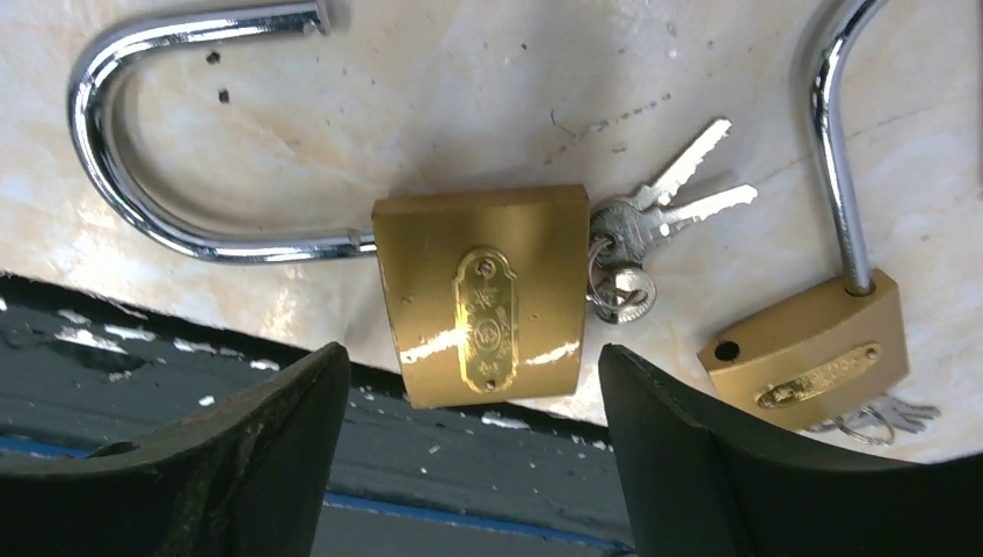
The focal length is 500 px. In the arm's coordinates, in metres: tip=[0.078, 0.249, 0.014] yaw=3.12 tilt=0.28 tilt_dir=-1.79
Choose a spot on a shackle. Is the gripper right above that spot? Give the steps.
Shackle: at (142, 37)
Going straight down, the gripper lands at: (478, 351)
Offset right in the picture ≈ -0.066 m
Offset up in the picture ≈ 0.085 m
Picture right, in the arm's axes = (cos(yaw), sin(yaw)) = (cos(3.12), sin(3.12)) = (-1.000, 0.022)
Picture up, in the arm's axes = (-sin(yaw), cos(yaw)) = (-0.022, -1.000)
Move = offset right · picture right + offset up · picture up = -0.066 · (-1.000, 0.022) + 0.085 · (-0.022, -1.000) = (0.064, -0.086) m
New position = tip + move = (0.078, 0.249) + (0.064, -0.086) = (0.142, 0.163) m
Distance to move = √(0.064² + (-0.086)²) = 0.107 m
Lined up (within 0.02 m)? 0.107 ≥ 0.02, so no
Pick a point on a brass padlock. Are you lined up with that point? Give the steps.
Brass padlock: at (479, 250)
Going straight down, the gripper lands at: (478, 351)
Offset right in the picture ≈ 0.000 m
Offset up in the picture ≈ 0.040 m
Picture right, in the arm's axes = (cos(yaw), sin(yaw)) = (cos(3.12), sin(3.12)) = (-1.000, 0.022)
Picture up, in the arm's axes = (-sin(yaw), cos(yaw)) = (-0.022, -1.000)
Move = offset right · picture right + offset up · picture up = 0.000 · (-1.000, 0.022) + 0.040 · (-0.022, -1.000) = (-0.001, -0.040) m
New position = tip + move = (0.078, 0.249) + (-0.001, -0.040) = (0.077, 0.209) m
Distance to move = √((-0.001)² + (-0.040)²) = 0.040 m
Lined up (within 0.02 m)? 0.040 ≥ 0.02, so no
